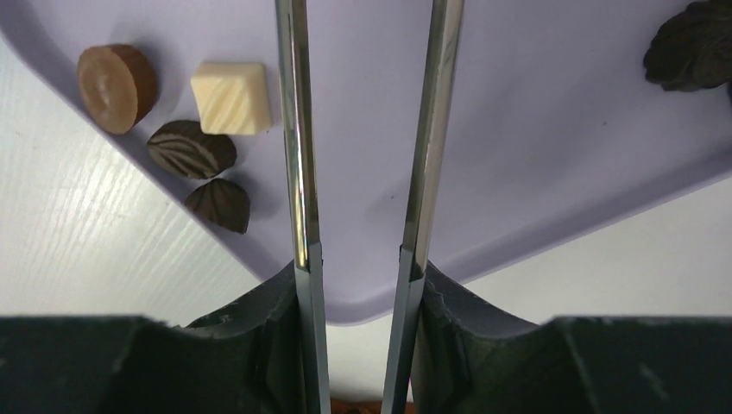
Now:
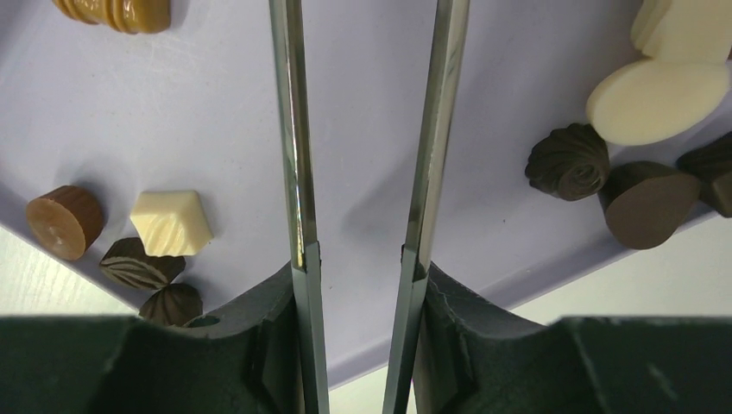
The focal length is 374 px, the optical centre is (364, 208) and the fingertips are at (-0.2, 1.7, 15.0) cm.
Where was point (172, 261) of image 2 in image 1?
[225, 146]
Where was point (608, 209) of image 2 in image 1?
out of view
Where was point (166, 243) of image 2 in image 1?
[225, 118]
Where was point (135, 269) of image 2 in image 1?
[186, 150]
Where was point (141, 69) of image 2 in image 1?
out of view
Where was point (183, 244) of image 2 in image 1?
[244, 119]
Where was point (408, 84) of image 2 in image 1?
out of view
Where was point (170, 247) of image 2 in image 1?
[229, 122]
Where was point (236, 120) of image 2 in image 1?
out of view
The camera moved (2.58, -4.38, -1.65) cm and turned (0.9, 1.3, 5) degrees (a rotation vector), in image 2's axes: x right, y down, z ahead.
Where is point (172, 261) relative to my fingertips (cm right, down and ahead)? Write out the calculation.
Match in image 1: (225, 146)
Lens distortion: small
Corrected for the turn = (225, 146) rotated by (-0.9, -1.3, -5) degrees = (211, 164)
Shift in y = 164 - 261 = -97 px
Pixels from centre = 164 - 208 = -44 px
Depth = (focal length * move down - pixels from centre * move ahead) / shift = (374 * (-4.38) - (-44) * (-1.65)) / (-97) = (-1638.12 - 72.6) / (-97) = -1710.72 / (-97) = 17.6 cm
Right of the camera = (x - centre x) * depth / focal length = (172 - 364) * 17.6 / 374 = -9.0 cm
Down from the camera = (y - centre y) * depth / focal length = (261 - 208) * 17.6 / 374 = 2.5 cm
Offset = (right, down, depth) - fingertips = (-9.0, 2.5, 17.6) - (-0.2, 1.7, 15.0) = (-8.8, 0.8, 2.6) cm
Between the fingers? no
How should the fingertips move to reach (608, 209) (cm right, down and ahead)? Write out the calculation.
Match in image 1: out of view, so can't triangulate
Estimated depth: about 13.9 cm
Right of the camera = (x - centre x) * depth / focal length = (608 - 364) * 13.9 / 374 = 9.1 cm
Down from the camera = (y - centre y) * depth / focal length = (209 - 208) * 13.9 / 374 = 0.0 cm
Offset = (right, down, depth) - fingertips = (9.1, 0.0, 13.9) - (-0.2, 1.7, 15.0) = (9.3, -1.7, -1.1) cm
Between the fingers? no
